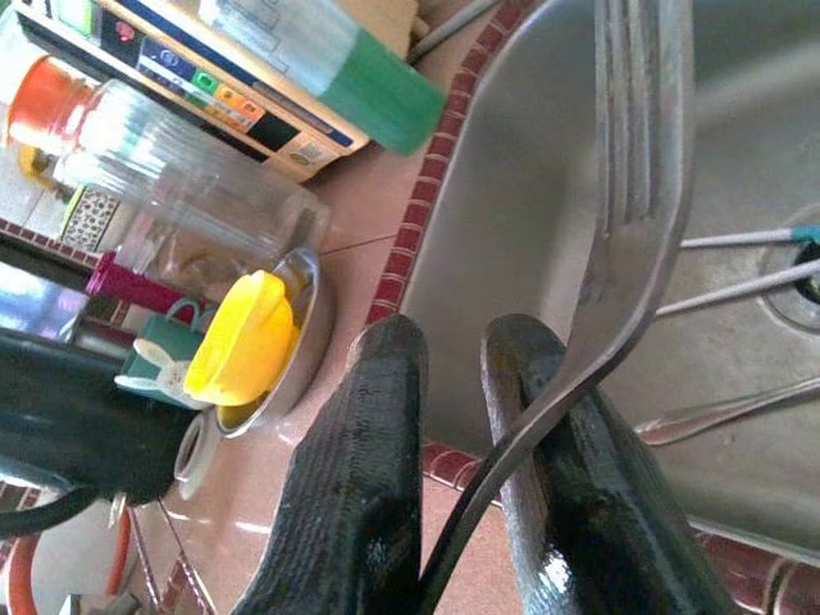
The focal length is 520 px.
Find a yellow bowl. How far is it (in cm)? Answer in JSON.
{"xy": [240, 359], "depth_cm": 37.3}
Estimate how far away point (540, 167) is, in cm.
40.1
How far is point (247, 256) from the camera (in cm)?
49.7
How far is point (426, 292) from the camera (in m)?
0.347
